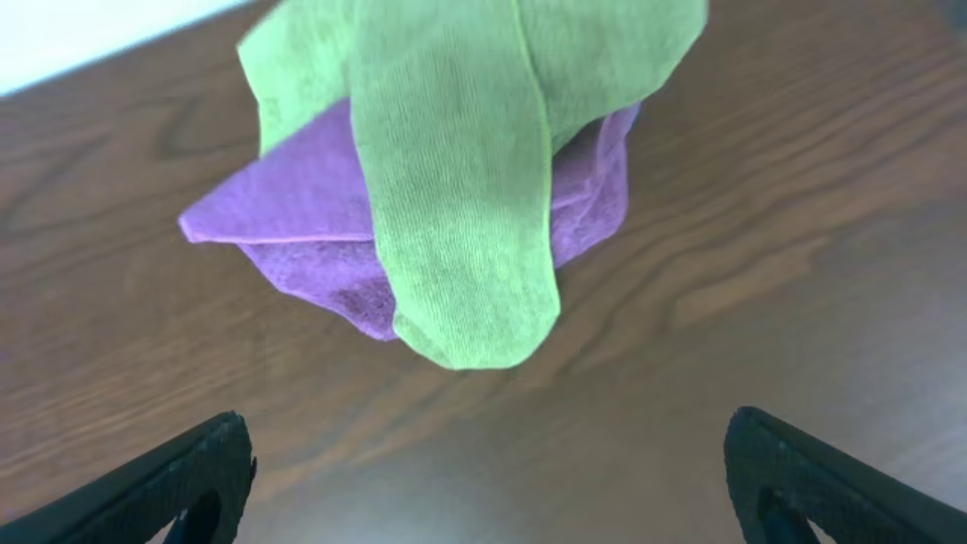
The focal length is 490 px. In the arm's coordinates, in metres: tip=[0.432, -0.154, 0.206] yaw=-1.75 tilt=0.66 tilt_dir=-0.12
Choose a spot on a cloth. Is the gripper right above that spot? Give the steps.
Cloth: at (287, 210)
Going straight down, the gripper lands at: (497, 404)
Offset right in the image ≈ -0.128 m
Offset up in the image ≈ 0.116 m
Image right, in the arm's axes = (cos(yaw), sin(yaw)) = (cos(-1.75), sin(-1.75)) = (-0.178, -0.984)
Image up, in the arm's axes = (-sin(yaw), cos(yaw)) = (0.984, -0.178)
Move = offset right * image right + offset up * image up = -0.128 * (-0.178, -0.984) + 0.116 * (0.984, -0.178) = (0.137, 0.105) m
Goal = tip + move = (0.432, -0.154) + (0.137, 0.105) = (0.569, -0.049) m
Distance to move = sqrt(0.137^2 + 0.105^2) = 0.173 m
Lined up (within 0.02 m)? 0.173 >= 0.02, so no
